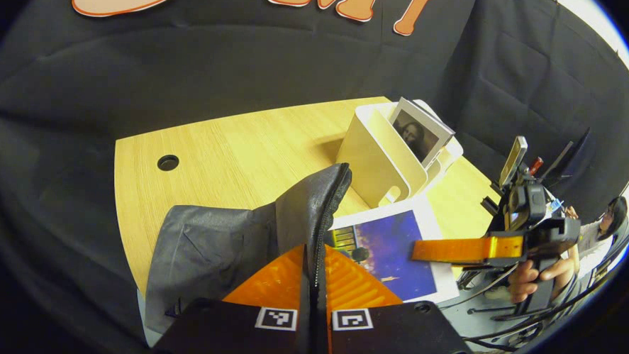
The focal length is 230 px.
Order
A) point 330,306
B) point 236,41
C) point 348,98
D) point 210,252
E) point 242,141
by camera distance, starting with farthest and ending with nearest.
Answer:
point 348,98 → point 242,141 → point 236,41 → point 210,252 → point 330,306

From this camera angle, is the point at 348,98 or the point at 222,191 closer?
the point at 222,191

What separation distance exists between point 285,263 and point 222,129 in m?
0.578

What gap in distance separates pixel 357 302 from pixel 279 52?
0.665m

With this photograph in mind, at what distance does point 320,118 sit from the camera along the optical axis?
748mm

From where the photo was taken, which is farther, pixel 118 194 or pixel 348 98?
pixel 348 98

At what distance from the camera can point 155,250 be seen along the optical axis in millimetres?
321

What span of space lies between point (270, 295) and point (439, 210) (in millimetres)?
601

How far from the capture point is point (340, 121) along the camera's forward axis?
758 millimetres

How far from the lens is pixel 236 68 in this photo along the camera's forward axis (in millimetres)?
528

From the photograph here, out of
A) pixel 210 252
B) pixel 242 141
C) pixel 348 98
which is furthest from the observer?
pixel 348 98

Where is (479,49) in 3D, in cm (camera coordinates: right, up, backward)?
(77.5, 63.6, -67.6)

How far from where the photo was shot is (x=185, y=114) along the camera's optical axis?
0.559 metres

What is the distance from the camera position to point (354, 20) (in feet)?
1.733

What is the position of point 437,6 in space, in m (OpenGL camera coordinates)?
(0.508, 0.746, -0.550)

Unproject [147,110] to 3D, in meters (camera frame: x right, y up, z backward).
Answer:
(-0.456, 0.192, -0.470)

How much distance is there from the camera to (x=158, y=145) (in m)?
0.492

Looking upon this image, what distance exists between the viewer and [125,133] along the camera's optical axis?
474 mm

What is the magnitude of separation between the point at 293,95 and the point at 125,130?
1.866ft

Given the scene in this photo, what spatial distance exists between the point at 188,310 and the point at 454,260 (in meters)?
0.223

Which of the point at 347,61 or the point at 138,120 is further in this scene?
the point at 347,61

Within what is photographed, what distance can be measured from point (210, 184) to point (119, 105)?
359 mm

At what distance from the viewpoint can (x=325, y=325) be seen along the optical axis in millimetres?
68
